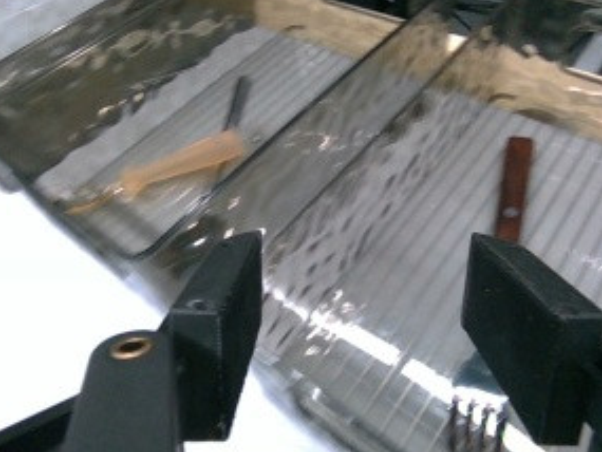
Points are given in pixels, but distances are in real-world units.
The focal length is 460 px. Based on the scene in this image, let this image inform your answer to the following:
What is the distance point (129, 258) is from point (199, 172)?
0.13m

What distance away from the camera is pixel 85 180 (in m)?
0.31

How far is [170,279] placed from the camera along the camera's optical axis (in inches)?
7.62

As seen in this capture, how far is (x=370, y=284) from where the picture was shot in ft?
0.79

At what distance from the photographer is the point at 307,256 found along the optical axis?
0.20 meters

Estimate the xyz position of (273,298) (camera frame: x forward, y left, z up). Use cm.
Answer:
(19.1, 1.1, -3.0)

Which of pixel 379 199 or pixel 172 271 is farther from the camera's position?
pixel 379 199

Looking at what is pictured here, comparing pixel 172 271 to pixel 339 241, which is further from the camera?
pixel 339 241

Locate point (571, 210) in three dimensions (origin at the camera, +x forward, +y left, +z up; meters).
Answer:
(0.250, -0.151, 0.009)

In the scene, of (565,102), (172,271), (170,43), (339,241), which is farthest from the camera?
(170,43)

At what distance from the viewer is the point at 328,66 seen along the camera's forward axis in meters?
0.36

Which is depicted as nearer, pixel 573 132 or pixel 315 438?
pixel 315 438

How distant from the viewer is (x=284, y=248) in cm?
18.1

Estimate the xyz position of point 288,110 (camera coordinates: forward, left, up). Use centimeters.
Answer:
(33.2, 0.9, 8.3)

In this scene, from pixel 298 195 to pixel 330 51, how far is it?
17.7 cm

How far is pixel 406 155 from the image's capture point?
0.24m

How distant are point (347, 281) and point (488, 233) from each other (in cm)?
8.4

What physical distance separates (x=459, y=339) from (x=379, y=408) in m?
0.05

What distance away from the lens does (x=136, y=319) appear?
0.24 m

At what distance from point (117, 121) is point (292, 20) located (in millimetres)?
167

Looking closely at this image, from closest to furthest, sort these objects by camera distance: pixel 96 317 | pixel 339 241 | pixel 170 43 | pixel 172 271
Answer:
1. pixel 172 271
2. pixel 339 241
3. pixel 96 317
4. pixel 170 43

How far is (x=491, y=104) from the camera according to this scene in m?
0.31

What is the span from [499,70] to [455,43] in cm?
4.0
